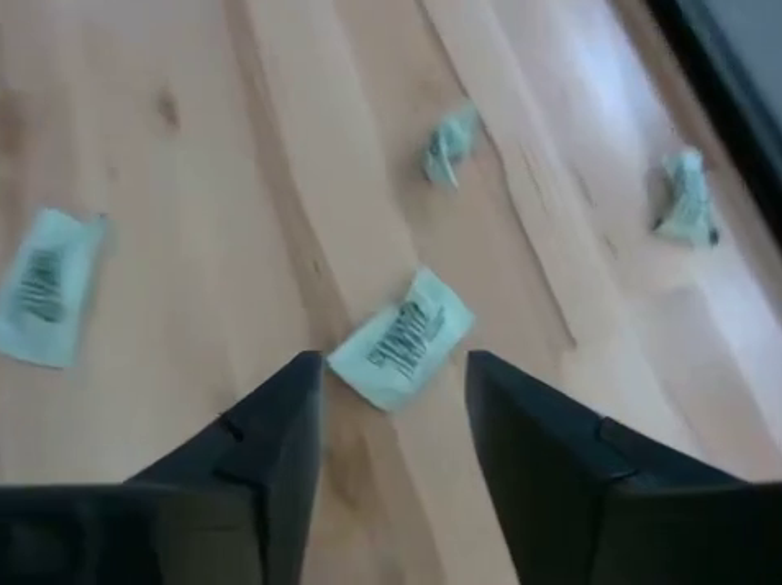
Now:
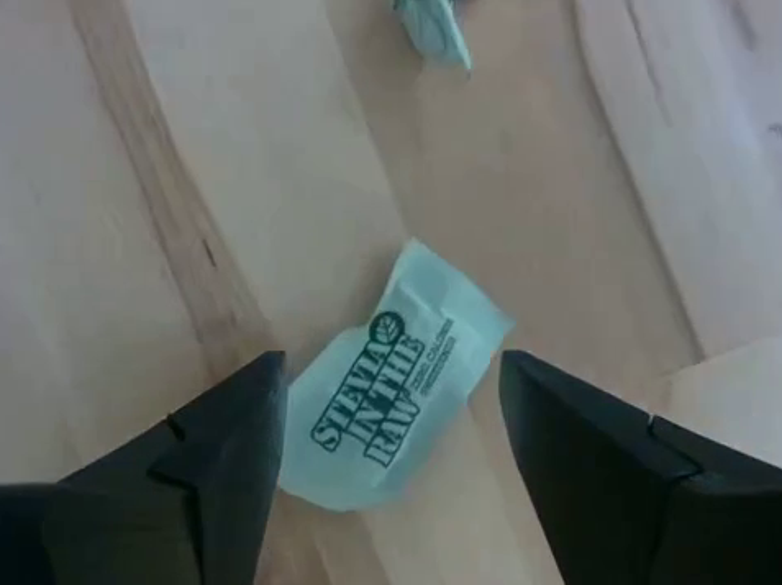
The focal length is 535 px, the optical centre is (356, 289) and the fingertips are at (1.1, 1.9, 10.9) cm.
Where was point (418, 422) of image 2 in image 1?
[426, 358]
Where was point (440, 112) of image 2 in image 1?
[439, 208]
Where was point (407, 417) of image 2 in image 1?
[420, 353]
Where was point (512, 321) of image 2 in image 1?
[475, 315]
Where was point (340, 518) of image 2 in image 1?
[380, 412]
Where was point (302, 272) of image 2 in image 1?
[365, 277]
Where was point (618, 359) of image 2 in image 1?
[531, 341]
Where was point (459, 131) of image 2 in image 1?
[449, 218]
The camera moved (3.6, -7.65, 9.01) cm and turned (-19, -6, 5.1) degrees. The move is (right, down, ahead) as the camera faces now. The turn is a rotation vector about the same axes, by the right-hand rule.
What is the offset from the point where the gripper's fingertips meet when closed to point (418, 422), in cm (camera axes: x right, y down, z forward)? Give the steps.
In image 1: (426, 358)
Lens distortion: small
Corrected for the turn = (426, 358) rotated by (19, 6, -5.1) degrees = (484, 169)
Parallax in y = 169 - 422 = -253 px
Pixels from centre = 169 - 289 = -120 px
Depth = (focal length * move down - pixels from centre * move ahead) / parallax = (535 * (-7.65) - (-120) * 9.01) / (-253) = (-4092.75 - (-1081.2)) / (-253) = -3011.55 / (-253) = 11.9 cm
Right of the camera = (x - centre x) * depth / focal length = (418 - 356) * 11.9 / 535 = 1.4 cm
Down from the camera = (y - centre y) * depth / focal length = (422 - 289) * 11.9 / 535 = 3.0 cm
Offset = (right, down, depth) - fingertips = (1.4, 3.0, 11.9) - (1.1, 1.9, 10.9) = (0.3, 1.1, 1.0) cm
Is that point where the fingertips would close? maybe
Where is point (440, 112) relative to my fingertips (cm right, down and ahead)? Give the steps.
In image 1: (439, 208)
Lens distortion: small
Corrected for the turn = (439, 208) rotated by (19, 6, -5.1) degrees = (494, -7)
Parallax in y = -7 - 112 = -119 px
Pixels from centre = -7 - 289 = -296 px
Depth = (focal length * move down - pixels from centre * move ahead) / parallax = (535 * (-7.65) - (-296) * 9.01) / (-119) = (-4092.75 - (-2666.96)) / (-119) = -1425.79 / (-119) = 12.0 cm
Right of the camera = (x - centre x) * depth / focal length = (440 - 356) * 12.0 / 535 = 1.9 cm
Down from the camera = (y - centre y) * depth / focal length = (112 - 289) * 12.0 / 535 = -4.0 cm
Offset = (right, down, depth) - fingertips = (1.9, -4.0, 12.0) - (1.1, 1.9, 10.9) = (0.8, -5.9, 1.1) cm
Is that point where the fingertips would close? no
